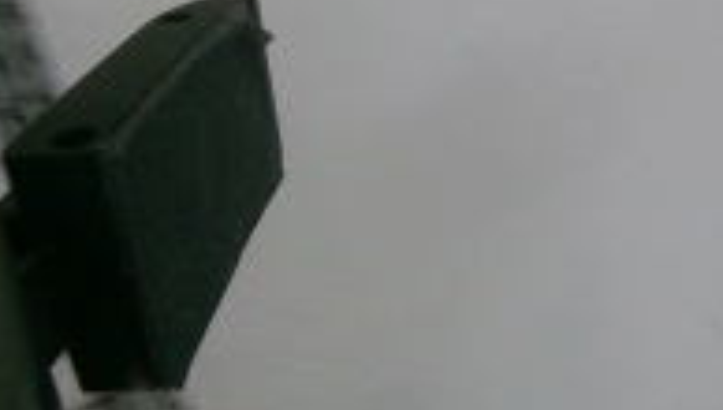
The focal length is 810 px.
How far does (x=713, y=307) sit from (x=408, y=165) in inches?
3.43

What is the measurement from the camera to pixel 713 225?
207mm

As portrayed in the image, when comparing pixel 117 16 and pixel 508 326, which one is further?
pixel 117 16

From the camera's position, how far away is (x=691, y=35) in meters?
0.228

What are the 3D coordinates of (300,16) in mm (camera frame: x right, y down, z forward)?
(-16, -52, 228)

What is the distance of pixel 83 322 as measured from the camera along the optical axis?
0.086m

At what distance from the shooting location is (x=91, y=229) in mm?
81

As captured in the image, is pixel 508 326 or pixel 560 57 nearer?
pixel 508 326

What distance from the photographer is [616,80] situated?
22.3 centimetres

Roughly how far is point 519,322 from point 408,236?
1.37 inches

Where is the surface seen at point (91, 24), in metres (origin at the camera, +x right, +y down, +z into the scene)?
(-0.069, -0.048, 0.225)

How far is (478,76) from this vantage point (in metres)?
0.222

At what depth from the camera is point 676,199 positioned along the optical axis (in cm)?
21.0

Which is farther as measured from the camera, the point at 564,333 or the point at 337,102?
the point at 337,102

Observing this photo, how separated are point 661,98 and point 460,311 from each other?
3.37 inches

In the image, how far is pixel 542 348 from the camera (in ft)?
0.641

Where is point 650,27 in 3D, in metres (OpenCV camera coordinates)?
(0.086, -0.053, 0.229)

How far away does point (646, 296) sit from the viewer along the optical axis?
7.87 inches

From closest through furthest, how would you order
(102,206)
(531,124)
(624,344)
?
(102,206), (624,344), (531,124)

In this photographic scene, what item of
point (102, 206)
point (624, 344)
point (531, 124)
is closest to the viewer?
point (102, 206)

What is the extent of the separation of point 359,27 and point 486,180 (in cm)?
5.7

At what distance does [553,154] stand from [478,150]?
0.020 meters

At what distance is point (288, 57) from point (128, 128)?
146 mm
